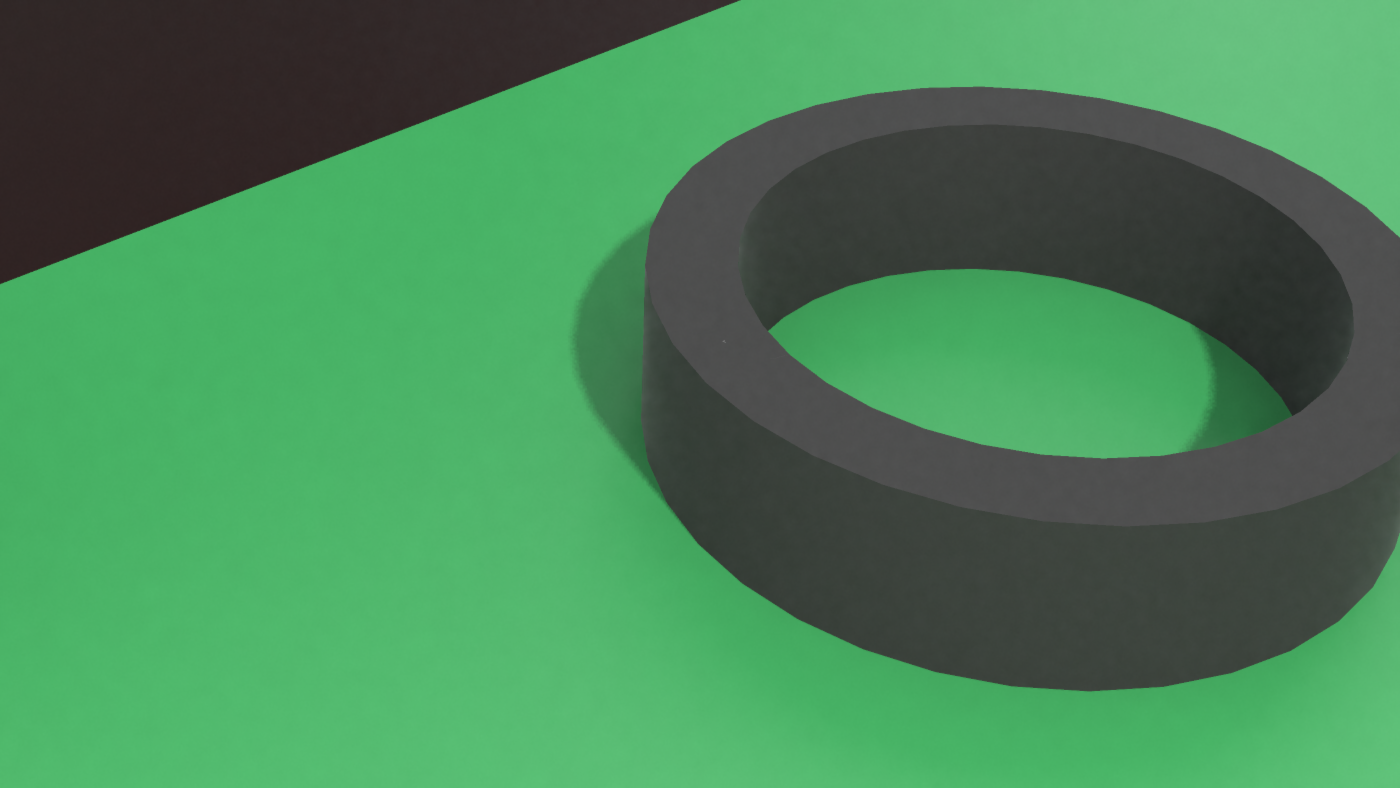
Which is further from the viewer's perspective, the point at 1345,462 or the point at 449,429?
the point at 449,429

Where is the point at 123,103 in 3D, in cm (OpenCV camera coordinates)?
(-19.2, -9.7, 64.9)

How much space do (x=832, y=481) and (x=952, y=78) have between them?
0.475ft

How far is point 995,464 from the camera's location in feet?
0.692

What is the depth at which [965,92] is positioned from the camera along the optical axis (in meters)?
0.281

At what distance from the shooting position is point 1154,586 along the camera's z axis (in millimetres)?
209

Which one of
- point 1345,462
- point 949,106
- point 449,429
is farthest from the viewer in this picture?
point 949,106

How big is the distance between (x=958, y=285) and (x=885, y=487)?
83 millimetres

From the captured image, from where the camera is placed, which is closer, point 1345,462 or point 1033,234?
point 1345,462

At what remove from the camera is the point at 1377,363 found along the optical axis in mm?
229

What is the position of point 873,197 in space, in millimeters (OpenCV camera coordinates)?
(25, -28, 276)

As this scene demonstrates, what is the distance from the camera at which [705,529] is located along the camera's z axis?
0.763ft

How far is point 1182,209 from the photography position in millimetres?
271

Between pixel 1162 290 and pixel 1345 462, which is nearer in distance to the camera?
pixel 1345 462

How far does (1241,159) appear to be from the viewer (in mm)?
268

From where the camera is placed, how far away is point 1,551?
9.03 inches

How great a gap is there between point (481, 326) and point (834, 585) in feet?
0.248

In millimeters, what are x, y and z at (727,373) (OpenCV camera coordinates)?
(3, -2, 223)

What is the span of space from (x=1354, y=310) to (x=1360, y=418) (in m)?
0.023

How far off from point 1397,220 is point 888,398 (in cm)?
9.8

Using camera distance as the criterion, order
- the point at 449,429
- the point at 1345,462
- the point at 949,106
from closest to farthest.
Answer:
the point at 1345,462, the point at 449,429, the point at 949,106

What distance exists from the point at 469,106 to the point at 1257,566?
0.163 metres

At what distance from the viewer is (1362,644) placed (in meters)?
0.225
